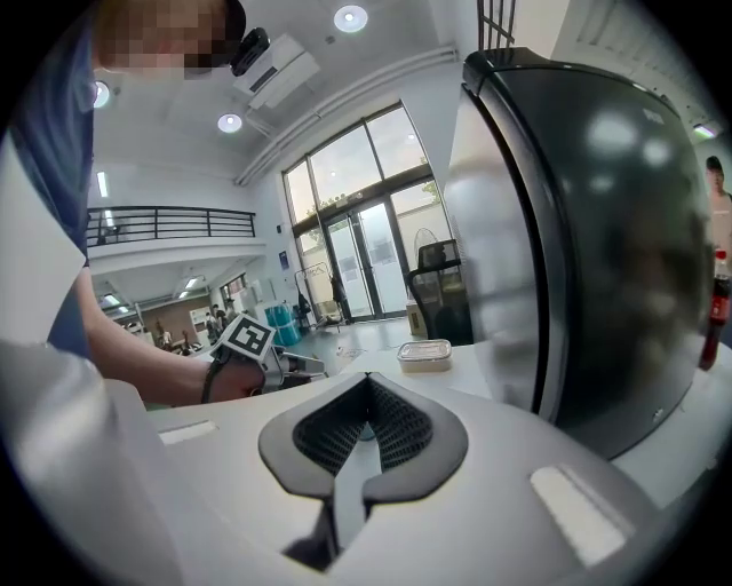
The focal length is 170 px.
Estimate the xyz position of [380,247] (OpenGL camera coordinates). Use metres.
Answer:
(0.224, 0.816, -3.350)

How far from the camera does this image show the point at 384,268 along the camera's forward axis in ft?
11.111

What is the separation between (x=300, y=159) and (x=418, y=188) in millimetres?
3166

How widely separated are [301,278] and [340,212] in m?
1.804

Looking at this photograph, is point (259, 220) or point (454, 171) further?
point (259, 220)

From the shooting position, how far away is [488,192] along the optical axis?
0.147m

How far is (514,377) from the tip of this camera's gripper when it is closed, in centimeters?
20.6

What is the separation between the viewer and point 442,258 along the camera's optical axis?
1047 millimetres

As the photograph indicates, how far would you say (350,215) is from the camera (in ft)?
11.354

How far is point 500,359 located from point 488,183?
0.804ft

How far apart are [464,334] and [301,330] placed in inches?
145.49

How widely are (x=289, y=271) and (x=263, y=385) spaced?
4.124m

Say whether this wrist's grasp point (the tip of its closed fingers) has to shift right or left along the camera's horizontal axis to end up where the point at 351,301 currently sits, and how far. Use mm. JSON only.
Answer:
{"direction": "left", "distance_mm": 377}

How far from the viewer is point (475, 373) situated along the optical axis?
1.281 ft

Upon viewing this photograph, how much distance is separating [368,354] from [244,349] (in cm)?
54.2

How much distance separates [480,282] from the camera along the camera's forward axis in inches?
10.73

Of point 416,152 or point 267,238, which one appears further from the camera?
point 267,238

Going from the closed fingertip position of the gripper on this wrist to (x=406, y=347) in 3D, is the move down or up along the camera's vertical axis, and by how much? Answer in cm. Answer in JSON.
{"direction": "down", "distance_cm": 14.3}

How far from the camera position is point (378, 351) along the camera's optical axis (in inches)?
27.14

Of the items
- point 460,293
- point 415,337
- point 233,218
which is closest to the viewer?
point 460,293

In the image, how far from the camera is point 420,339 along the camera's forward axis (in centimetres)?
228.9

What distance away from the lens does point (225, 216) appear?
11.391ft

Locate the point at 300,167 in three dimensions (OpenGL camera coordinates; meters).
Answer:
(-1.753, 3.101, -3.713)

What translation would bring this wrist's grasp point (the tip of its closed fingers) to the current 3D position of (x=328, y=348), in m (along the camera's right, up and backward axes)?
(-0.666, -0.946, -2.669)

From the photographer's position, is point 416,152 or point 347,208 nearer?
point 416,152

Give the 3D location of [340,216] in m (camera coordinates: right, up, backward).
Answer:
(-0.622, 1.568, -3.562)

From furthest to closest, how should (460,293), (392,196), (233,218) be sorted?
(233,218)
(392,196)
(460,293)
